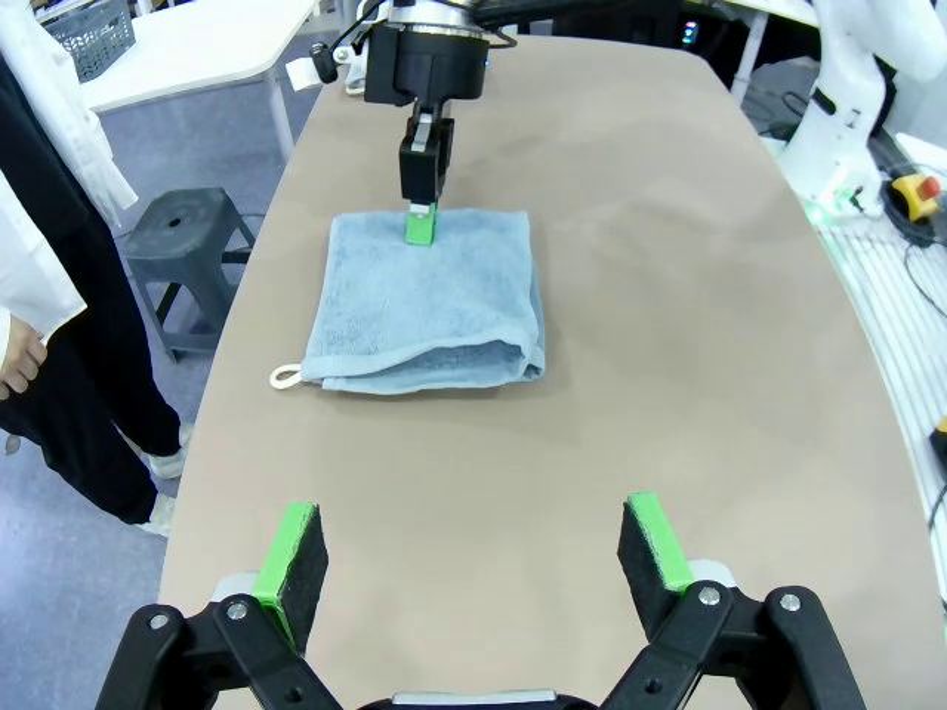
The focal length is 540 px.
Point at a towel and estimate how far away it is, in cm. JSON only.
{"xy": [431, 303], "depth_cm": 43.2}
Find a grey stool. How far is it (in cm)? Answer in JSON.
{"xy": [184, 244], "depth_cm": 116.0}
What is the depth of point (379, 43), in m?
0.347
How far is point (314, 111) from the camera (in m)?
0.635
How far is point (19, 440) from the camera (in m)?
1.306
